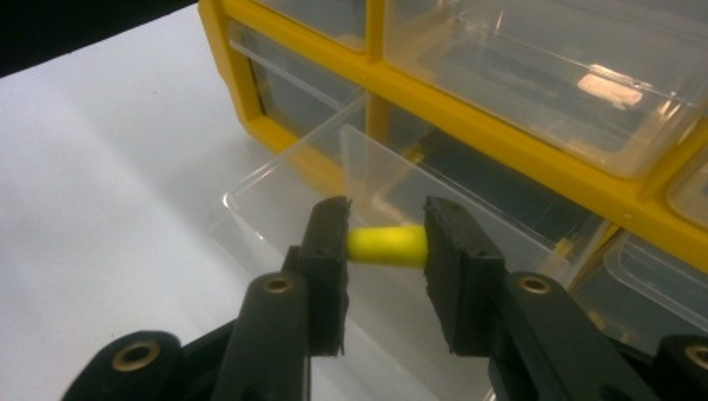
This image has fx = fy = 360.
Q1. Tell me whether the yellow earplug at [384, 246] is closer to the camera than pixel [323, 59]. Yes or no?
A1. Yes

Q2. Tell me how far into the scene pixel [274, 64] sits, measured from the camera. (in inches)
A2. That's 8.7 in.

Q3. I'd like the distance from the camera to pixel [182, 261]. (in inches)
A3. Looks like 9.6 in.

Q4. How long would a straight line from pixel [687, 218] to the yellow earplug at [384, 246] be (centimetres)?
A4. Roughly 10.1 cm in a straight line.

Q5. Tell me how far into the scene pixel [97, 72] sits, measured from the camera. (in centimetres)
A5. Roughly 37.9 cm.

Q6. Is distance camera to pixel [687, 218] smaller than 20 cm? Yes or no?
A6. Yes

